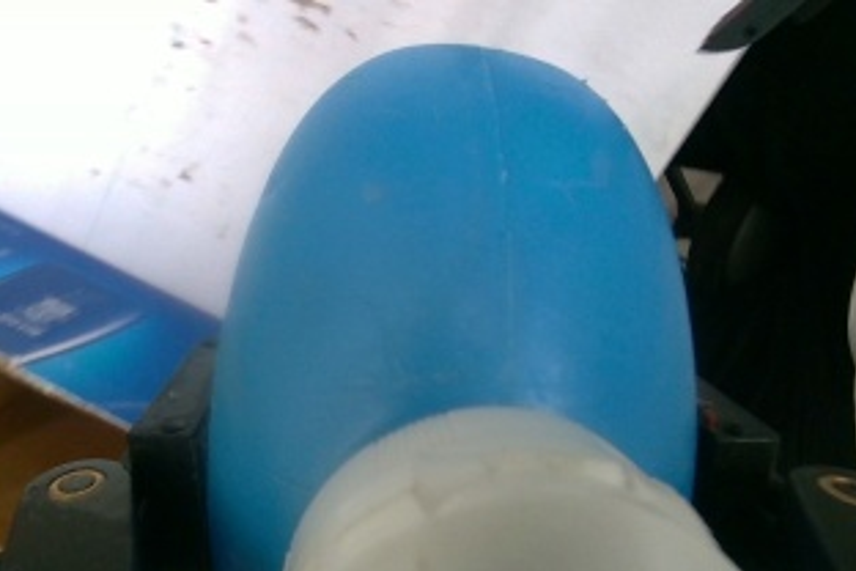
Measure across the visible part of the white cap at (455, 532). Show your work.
True span ≈ 3.7 cm
Endpoints: (297, 532), (709, 532)
Span in pixels = 709 - 297 = 412 px
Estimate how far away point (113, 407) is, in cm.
24.9
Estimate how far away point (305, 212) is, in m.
0.074
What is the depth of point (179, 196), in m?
0.380
